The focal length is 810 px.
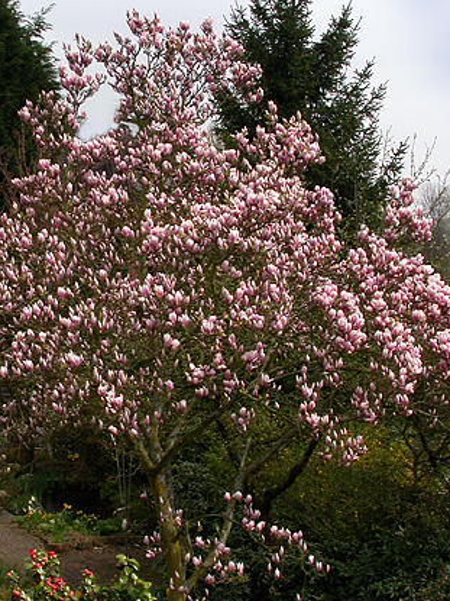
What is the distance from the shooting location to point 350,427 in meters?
8.16

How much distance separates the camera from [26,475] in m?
11.8

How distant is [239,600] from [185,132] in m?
4.58

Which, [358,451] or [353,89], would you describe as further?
[353,89]

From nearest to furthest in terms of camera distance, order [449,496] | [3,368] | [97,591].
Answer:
[97,591], [3,368], [449,496]

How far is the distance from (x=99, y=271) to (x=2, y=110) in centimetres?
1237

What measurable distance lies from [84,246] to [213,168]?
4.38ft

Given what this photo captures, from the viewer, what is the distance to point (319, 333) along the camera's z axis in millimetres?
6258

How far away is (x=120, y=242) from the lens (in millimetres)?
7118

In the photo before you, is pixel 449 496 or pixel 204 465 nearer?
pixel 449 496

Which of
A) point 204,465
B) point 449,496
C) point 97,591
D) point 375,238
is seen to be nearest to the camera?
point 97,591

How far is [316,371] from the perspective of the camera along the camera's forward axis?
21.7 feet

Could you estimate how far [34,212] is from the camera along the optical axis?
6960 mm

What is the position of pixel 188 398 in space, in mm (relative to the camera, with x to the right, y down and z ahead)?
(-326, 889, 7256)

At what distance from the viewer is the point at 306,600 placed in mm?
7593

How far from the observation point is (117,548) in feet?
34.2

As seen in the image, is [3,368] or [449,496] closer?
[3,368]

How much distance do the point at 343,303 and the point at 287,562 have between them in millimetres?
3167

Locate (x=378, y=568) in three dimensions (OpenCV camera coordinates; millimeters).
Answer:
(1388, 2419, 7246)

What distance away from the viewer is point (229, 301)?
18.4 feet

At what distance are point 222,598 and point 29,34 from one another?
14.3 meters

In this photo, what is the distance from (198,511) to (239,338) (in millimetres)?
3854

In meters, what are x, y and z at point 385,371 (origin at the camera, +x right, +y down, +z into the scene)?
(1.18, 0.53, 6.01)
